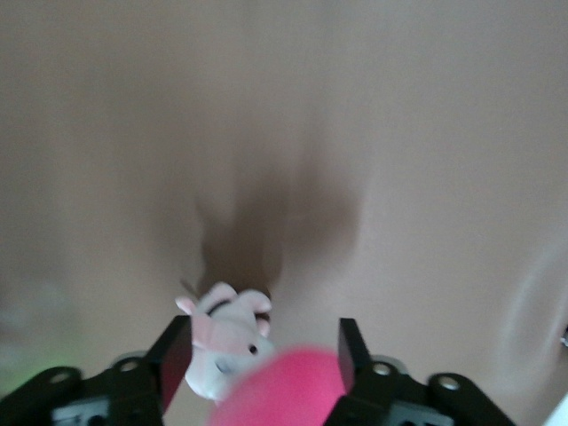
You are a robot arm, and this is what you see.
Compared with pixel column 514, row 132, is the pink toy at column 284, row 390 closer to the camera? Yes.
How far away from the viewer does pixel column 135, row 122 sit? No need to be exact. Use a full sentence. Pixel column 135, row 122 appears at a camera distance of 43 cm.
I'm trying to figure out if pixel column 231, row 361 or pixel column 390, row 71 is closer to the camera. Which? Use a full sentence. Comparing how far pixel column 231, row 361 and pixel column 390, row 71 are from the camera, the nearer is pixel column 231, row 361.
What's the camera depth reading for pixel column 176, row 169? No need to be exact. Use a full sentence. Measured from the camera, pixel column 176, row 169 is 44 cm away.
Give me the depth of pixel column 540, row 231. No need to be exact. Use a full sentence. In camera coordinates, pixel column 540, row 231 has a depth of 40 cm.
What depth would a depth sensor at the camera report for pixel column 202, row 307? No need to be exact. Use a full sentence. From the lens, pixel column 202, row 307 is about 40 cm away.
